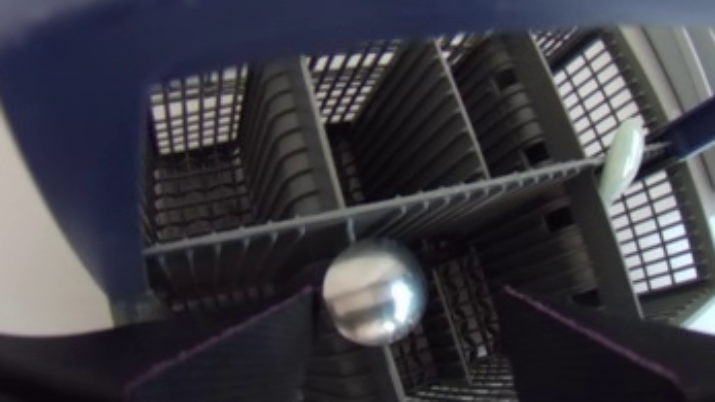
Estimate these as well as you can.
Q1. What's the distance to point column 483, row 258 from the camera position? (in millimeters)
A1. Looks like 241 millimeters.

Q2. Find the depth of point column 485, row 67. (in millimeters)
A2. It's roughly 210 millimeters from the lens.

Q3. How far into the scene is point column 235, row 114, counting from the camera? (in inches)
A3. Somewhere near 8.5 inches.

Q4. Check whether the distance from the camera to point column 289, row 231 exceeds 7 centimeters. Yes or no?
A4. Yes

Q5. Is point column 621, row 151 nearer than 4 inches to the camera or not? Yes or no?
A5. No

